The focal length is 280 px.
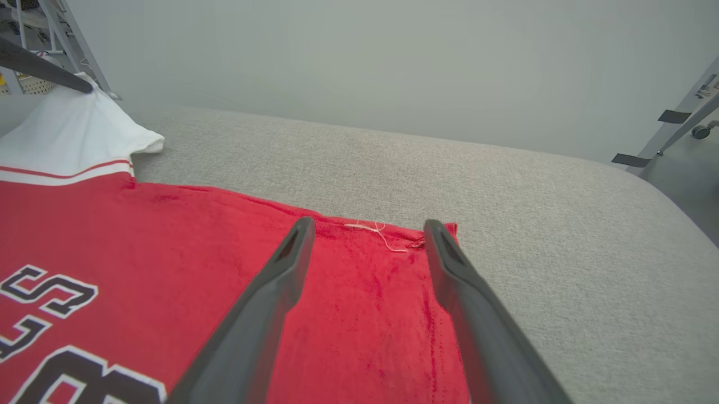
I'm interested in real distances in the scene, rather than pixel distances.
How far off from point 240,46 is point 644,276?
564 millimetres

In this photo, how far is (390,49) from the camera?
40.9 centimetres

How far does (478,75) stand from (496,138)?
12.1 centimetres

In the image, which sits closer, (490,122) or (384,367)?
(384,367)

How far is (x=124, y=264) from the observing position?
0.172 m

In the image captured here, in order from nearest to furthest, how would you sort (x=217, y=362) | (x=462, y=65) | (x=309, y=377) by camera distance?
(x=217, y=362), (x=309, y=377), (x=462, y=65)

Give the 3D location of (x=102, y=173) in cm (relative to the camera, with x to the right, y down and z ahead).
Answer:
(-20.8, -2.2, 21.8)

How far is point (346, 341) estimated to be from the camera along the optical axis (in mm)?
149

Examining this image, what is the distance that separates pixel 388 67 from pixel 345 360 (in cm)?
40.9

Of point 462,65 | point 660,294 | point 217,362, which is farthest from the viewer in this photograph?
point 462,65

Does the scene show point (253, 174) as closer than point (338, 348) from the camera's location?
No

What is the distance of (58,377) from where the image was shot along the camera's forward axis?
0.127 meters

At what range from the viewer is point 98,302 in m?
0.153

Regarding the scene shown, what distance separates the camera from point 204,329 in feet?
0.483

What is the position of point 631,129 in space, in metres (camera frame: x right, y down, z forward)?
(0.454, -0.118, 0.441)

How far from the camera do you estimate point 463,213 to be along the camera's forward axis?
0.230m

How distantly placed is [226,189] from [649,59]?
570 mm

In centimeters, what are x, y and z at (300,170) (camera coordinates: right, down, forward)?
(-5.4, -2.7, 25.5)

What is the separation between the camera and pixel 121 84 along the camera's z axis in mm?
527

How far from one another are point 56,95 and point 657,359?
468 mm

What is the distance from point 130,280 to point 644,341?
12.61 inches

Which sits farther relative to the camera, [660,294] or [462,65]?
[462,65]

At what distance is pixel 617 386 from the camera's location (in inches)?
5.63
